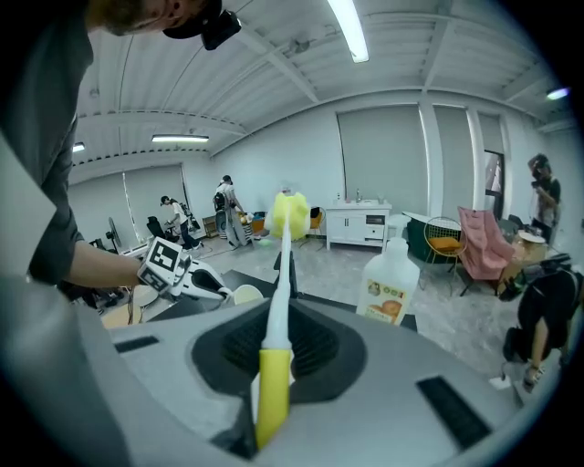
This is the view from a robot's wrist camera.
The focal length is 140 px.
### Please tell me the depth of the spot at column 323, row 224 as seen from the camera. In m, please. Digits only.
2.82

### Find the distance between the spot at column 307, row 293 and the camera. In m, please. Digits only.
1.52

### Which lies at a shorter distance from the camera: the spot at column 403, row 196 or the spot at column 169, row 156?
spot at column 403, row 196

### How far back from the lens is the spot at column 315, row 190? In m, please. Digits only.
2.74

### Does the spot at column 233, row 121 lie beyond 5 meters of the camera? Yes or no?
no

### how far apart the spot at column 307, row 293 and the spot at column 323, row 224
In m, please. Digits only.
1.66

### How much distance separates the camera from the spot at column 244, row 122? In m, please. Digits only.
2.63

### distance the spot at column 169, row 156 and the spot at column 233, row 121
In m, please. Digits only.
2.27

